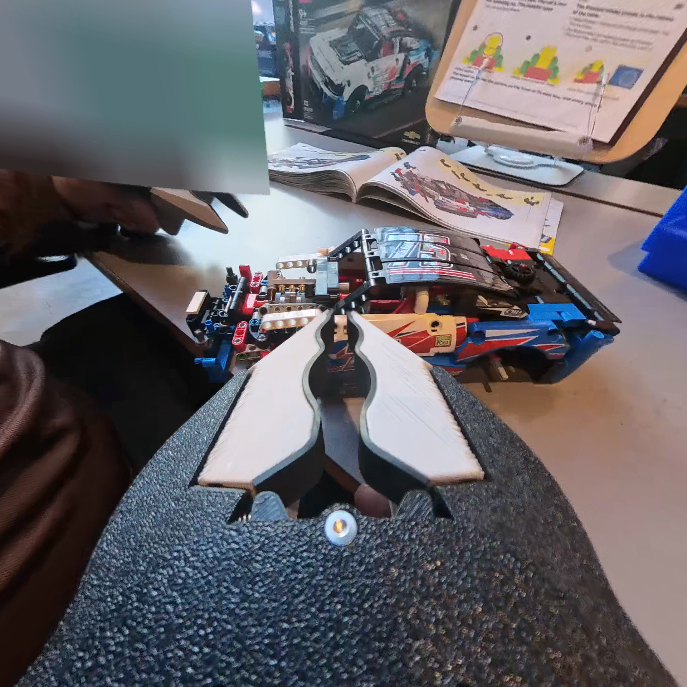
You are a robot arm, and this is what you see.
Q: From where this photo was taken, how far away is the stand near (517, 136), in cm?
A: Its depth is about 45.6cm.
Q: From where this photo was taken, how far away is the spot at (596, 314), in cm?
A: Its depth is about 18.8cm.
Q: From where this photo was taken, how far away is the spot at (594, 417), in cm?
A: Its depth is about 19.2cm.
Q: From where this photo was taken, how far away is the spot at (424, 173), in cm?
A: Its depth is about 43.2cm.
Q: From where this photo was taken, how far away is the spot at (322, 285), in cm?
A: Its depth is about 19.8cm.
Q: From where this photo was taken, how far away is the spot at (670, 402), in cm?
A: Its depth is about 20.2cm.
